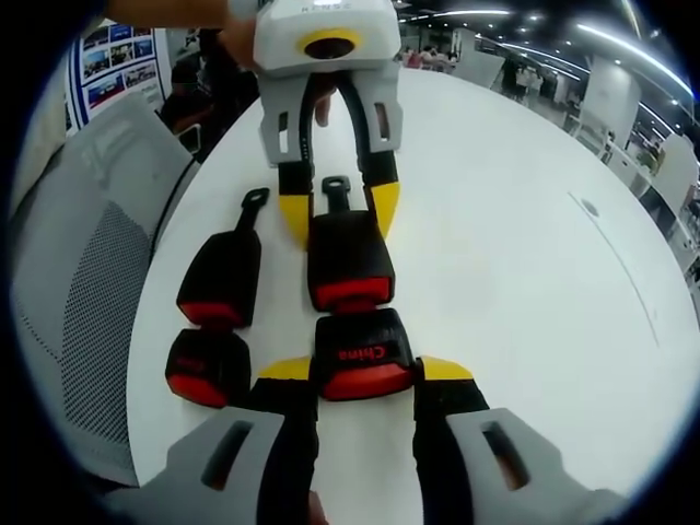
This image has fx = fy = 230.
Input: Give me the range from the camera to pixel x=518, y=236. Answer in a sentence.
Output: The camera is 19.0 centimetres from pixel x=518, y=236.
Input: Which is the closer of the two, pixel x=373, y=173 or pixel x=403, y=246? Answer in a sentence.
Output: Pixel x=373, y=173 is the nearer one.
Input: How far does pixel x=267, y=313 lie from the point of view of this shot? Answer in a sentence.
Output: Its depth is about 15.2 centimetres.
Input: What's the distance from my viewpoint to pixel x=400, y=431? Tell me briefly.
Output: Roughly 10.5 centimetres.
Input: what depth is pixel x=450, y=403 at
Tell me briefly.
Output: About 6.7 centimetres.
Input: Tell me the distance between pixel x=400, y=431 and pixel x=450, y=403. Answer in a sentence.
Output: My estimate is 6.1 centimetres.
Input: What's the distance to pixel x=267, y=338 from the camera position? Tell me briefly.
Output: About 14.0 centimetres from the camera.
